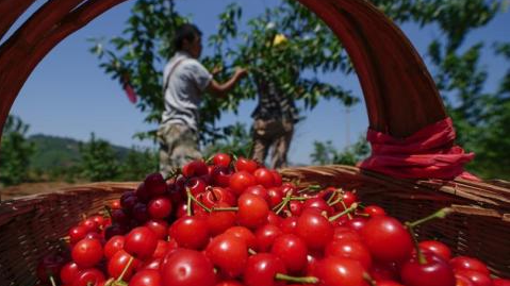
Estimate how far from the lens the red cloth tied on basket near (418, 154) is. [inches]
15.9in
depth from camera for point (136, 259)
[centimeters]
32.6cm
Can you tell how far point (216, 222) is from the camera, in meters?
0.326m
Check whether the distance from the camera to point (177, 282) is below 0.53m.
Yes
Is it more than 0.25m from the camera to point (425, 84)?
Yes
